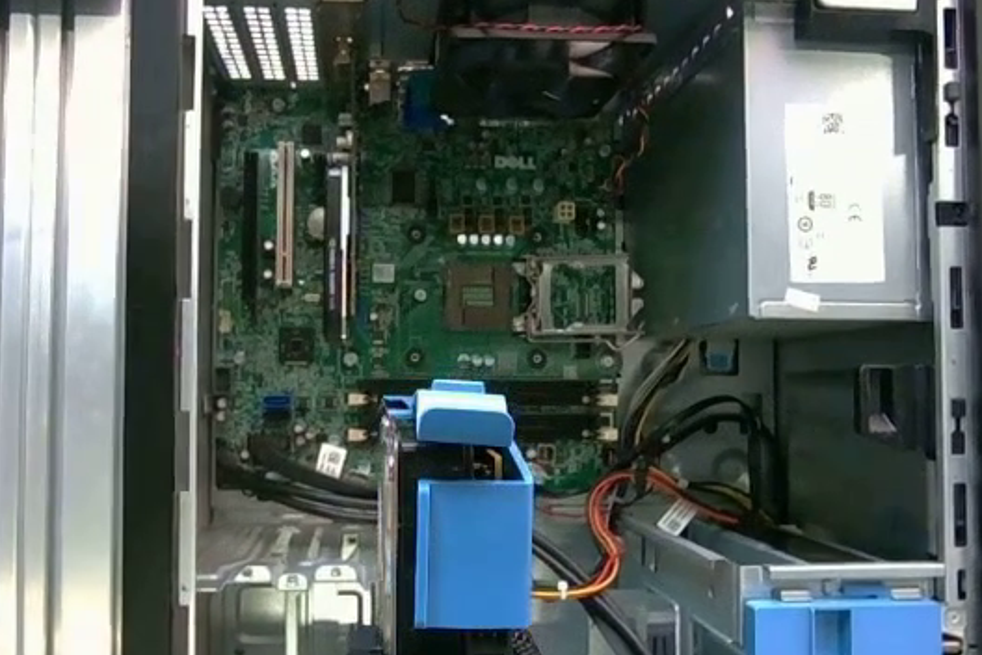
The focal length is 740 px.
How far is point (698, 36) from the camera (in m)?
0.35
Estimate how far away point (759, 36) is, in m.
0.32
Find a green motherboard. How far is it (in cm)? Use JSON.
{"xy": [482, 255], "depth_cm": 45.0}
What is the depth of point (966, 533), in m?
0.31
